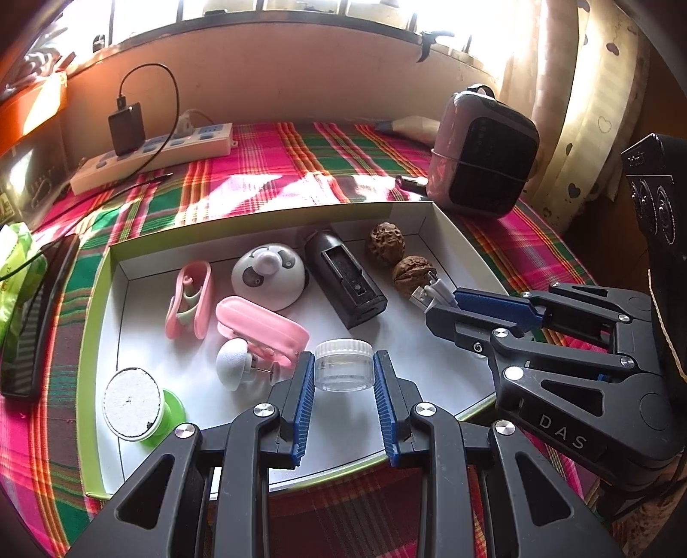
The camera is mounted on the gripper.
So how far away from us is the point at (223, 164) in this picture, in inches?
10.3 in
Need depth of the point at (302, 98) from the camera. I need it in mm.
371 mm
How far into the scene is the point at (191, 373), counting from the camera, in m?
0.119 m
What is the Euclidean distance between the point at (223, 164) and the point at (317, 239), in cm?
19.8 cm
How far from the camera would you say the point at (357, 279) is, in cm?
15.0 cm
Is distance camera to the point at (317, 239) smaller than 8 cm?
Nope
